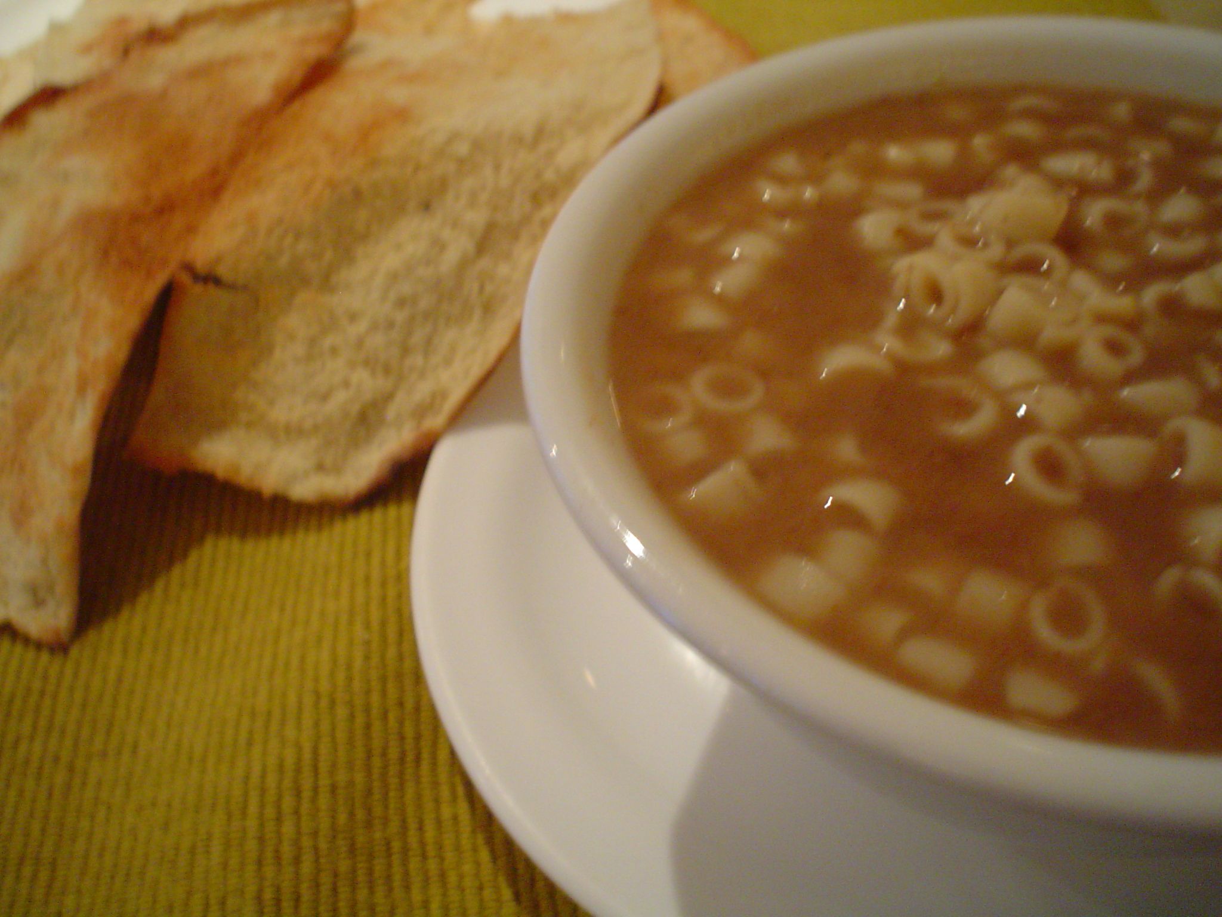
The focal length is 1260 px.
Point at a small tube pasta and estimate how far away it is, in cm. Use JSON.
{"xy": [946, 288], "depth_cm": 14.2}
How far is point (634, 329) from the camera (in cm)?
14.5
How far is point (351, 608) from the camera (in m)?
0.180
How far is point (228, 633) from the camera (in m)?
0.181
